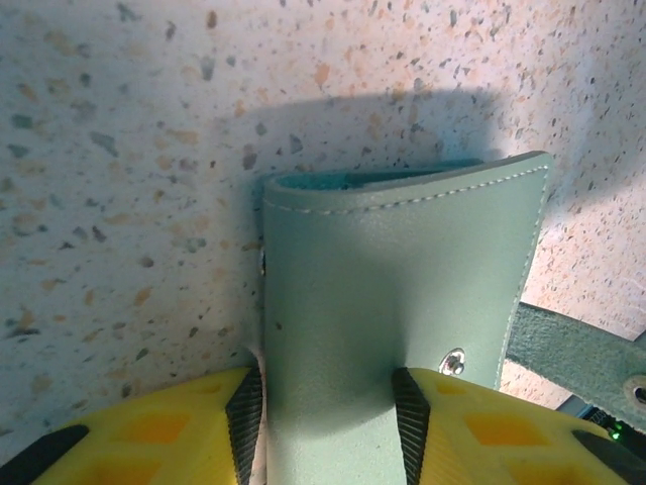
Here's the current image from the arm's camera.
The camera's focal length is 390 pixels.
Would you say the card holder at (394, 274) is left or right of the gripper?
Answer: right
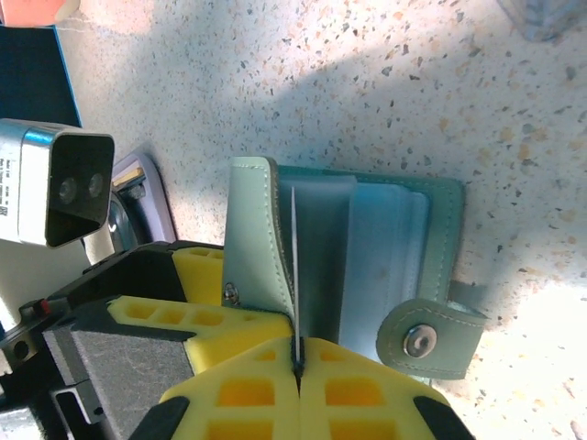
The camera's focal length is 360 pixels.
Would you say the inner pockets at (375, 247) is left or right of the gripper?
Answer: right
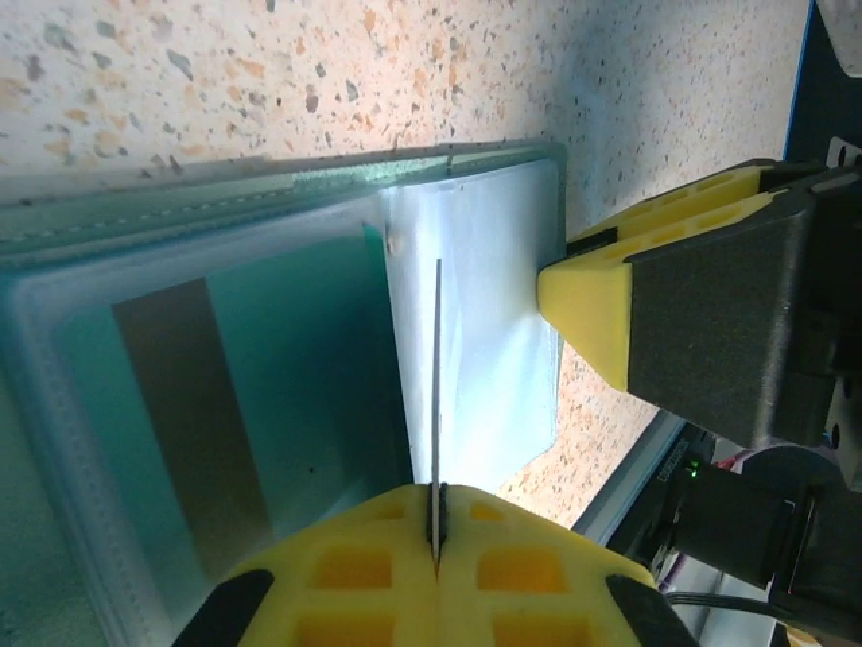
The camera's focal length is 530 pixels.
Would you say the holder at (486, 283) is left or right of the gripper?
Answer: right
